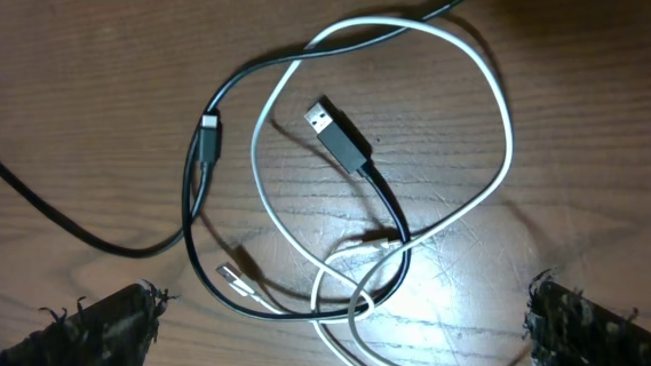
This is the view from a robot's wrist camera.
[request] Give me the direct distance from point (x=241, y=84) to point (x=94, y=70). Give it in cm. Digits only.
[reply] 9.7
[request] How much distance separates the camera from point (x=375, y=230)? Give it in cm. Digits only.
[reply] 20.7
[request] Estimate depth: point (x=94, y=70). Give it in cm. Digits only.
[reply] 22.6
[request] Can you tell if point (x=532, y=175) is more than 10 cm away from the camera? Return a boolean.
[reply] True
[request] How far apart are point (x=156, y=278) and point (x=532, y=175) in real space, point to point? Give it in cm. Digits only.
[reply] 24.8
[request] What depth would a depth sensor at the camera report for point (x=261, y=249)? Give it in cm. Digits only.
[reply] 23.2
